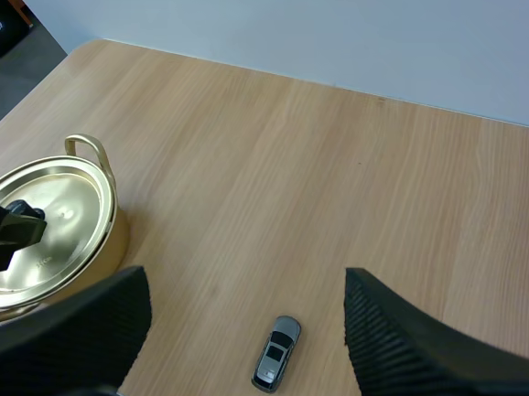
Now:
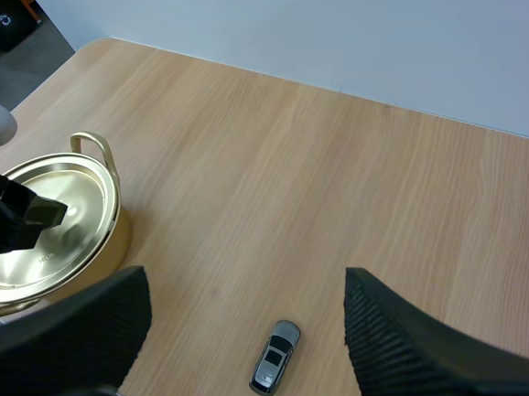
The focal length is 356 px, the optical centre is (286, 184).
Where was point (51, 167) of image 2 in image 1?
[46, 171]
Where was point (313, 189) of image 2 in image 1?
[310, 184]
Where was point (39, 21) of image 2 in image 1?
[31, 25]
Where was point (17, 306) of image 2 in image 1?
[17, 311]
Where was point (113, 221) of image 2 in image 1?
[110, 223]
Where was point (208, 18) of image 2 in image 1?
[199, 16]
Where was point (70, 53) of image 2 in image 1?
[62, 56]
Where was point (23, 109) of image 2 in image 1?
[17, 113]
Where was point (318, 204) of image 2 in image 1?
[316, 199]
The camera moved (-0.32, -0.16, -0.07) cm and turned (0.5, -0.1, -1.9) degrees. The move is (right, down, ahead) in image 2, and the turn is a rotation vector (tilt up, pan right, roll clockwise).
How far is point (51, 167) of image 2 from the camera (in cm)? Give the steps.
Same point in image 1: (46, 171)
Lens distortion: small
Without the rotation = (46, 171) rotated by (-0.5, 0.1, 1.9) degrees = (48, 166)
Disparity in x = 48 - 51 = -3 px, too small to triangulate
Depth ≈ 40.2 cm
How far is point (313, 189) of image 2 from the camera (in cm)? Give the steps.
Same point in image 1: (310, 184)
Lens distortion: small
Without the rotation = (310, 184) rotated by (-0.5, 0.1, 1.9) degrees = (311, 188)
Disparity in x = 311 - 313 = -2 px, too small to triangulate
Depth ≈ 43.7 cm
